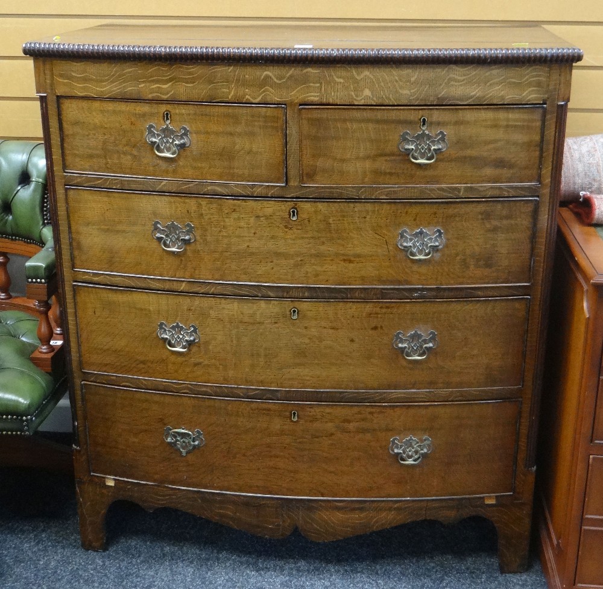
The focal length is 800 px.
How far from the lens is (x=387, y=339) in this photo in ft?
7.04

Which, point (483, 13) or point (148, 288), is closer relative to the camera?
point (148, 288)

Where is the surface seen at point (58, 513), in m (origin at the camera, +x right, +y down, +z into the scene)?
(-0.83, 0.75, 2.72)

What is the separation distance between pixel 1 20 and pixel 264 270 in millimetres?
1402

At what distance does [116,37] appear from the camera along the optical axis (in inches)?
84.1

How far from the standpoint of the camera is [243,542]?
2.59 meters

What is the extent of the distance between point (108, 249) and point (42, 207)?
0.60 metres

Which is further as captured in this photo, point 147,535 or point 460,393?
point 147,535

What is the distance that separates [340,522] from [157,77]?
1345 millimetres

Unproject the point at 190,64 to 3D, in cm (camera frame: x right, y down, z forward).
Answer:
(-27, -56, 193)

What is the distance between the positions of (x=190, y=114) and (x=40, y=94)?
1.31 feet

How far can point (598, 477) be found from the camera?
7.03ft

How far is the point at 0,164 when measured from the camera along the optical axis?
8.64ft

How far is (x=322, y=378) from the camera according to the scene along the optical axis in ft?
7.19

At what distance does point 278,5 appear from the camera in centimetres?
262

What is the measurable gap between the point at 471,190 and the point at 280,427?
33.0 inches

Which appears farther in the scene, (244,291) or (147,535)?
(147,535)

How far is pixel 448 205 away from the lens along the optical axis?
2016 mm

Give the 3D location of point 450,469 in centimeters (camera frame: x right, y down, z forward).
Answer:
(42, 50, 228)

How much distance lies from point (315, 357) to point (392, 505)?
0.52 m

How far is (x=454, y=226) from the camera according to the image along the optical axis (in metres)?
2.04
